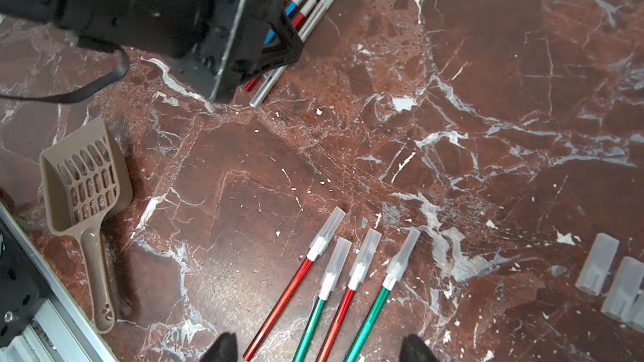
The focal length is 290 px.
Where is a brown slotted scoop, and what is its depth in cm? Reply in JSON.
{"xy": [88, 189], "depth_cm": 31.6}
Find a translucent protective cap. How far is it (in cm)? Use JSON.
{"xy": [373, 236], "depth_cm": 23.8}
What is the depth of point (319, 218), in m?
0.26
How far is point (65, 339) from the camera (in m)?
0.29
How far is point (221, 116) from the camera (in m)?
0.30
